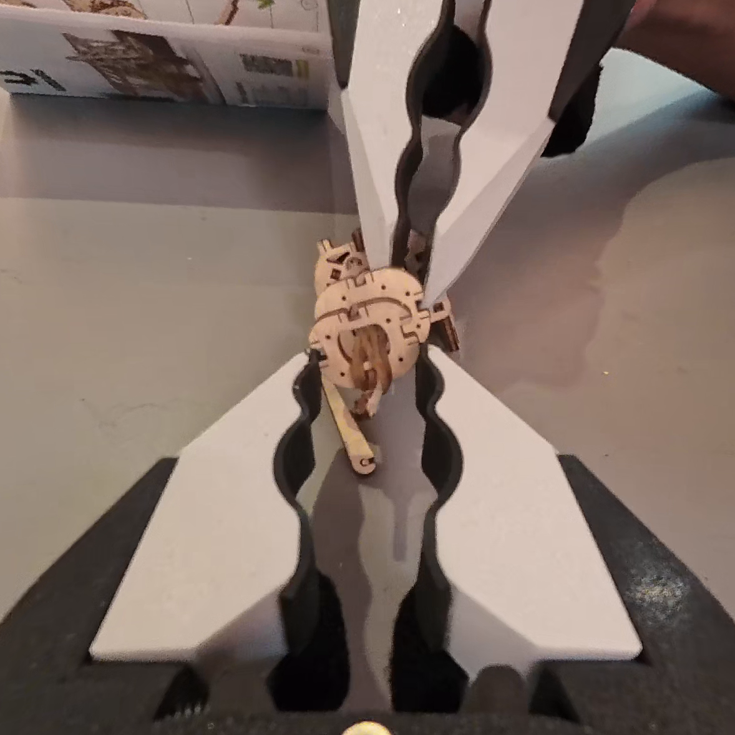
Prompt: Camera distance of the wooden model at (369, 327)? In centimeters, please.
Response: 13.9

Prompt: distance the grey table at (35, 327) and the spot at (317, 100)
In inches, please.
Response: 7.0

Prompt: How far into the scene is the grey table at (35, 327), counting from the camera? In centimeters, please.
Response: 19.9

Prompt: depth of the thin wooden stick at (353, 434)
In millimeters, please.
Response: 178

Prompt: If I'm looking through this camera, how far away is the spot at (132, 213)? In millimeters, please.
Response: 238

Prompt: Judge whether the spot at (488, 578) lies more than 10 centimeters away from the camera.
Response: no

